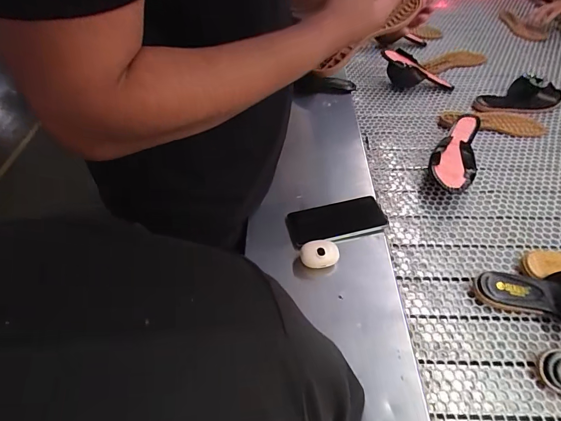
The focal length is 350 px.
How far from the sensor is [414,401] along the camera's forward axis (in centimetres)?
42.1

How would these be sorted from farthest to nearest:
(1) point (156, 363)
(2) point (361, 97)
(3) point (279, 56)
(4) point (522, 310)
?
(2) point (361, 97), (4) point (522, 310), (3) point (279, 56), (1) point (156, 363)

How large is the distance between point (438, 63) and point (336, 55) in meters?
0.622

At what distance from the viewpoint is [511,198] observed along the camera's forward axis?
680 millimetres

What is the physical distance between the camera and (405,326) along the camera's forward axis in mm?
488

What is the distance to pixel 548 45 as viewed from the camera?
1064 millimetres

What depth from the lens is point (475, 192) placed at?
0.691m

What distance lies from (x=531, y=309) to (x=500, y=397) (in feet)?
0.480

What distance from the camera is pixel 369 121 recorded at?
2.805 feet

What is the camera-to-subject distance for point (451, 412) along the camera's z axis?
44.3 cm

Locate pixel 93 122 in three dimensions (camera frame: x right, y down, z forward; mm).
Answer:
(-151, -71, 284)

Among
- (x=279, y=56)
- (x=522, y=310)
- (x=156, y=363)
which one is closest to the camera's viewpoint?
(x=156, y=363)

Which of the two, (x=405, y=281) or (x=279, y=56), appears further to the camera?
(x=405, y=281)

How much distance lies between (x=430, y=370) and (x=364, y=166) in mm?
385

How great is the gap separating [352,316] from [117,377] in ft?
1.120

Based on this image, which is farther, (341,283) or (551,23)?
(551,23)

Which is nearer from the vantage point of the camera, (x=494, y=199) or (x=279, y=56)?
(x=279, y=56)

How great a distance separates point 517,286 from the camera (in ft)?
1.730

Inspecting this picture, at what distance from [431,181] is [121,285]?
2.124ft

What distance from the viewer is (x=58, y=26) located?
227mm

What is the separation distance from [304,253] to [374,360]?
0.597 ft

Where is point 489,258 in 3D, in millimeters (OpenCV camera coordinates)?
(350, 81, 592)

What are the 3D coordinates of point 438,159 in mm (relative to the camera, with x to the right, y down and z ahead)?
(304, -98, 678)
